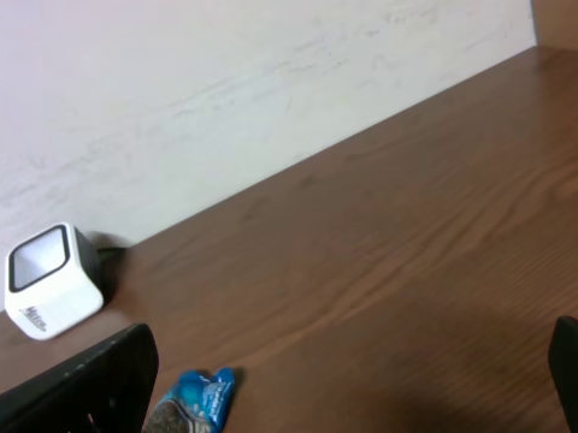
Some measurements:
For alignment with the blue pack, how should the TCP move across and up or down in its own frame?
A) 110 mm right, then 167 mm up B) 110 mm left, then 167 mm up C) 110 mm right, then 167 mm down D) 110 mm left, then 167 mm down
D
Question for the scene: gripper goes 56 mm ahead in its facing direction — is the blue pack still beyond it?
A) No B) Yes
B
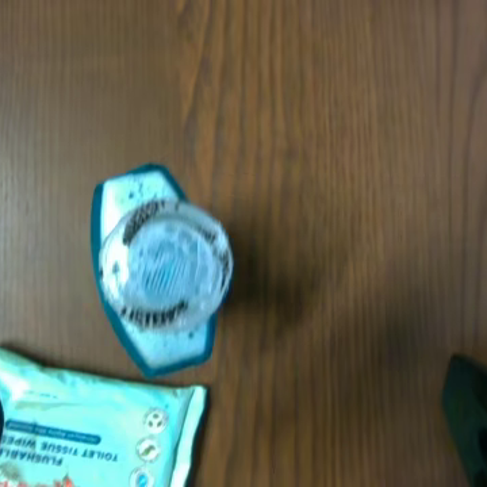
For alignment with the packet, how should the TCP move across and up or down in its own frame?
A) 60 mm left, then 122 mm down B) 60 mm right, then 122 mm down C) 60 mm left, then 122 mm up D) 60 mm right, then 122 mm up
A
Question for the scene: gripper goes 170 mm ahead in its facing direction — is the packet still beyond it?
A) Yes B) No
B
